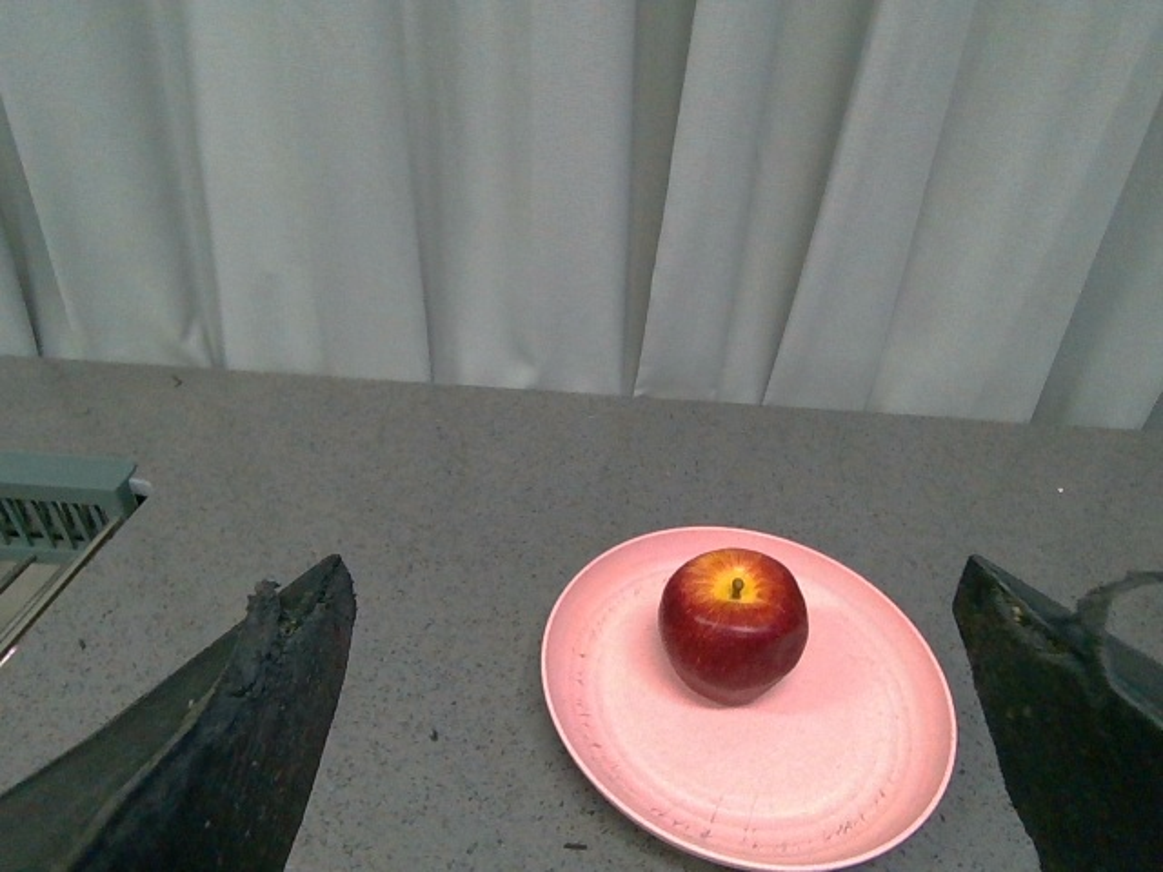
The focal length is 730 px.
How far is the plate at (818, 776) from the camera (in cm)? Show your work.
Physical size ≈ 22.0 cm
Edge pixels: (556, 604), (941, 796)
Size in pixels = √((941 - 556)² + (796 - 604)²) = 430 px
Distance = focal length × physical size / size in pixels = 730 × 22.0 / 430 = 37.3 cm
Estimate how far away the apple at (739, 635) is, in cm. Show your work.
Physical size ≈ 7.8 cm
Edge pixels: (700, 555), (767, 690)
Size in pixels = √((767 - 700)² + (690 - 555)²) = 151 px
Distance = focal length × physical size / size in pixels = 730 × 7.8 / 151 = 37.7 cm
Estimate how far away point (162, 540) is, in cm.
51.0
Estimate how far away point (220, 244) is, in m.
0.646
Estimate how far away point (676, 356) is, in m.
0.684
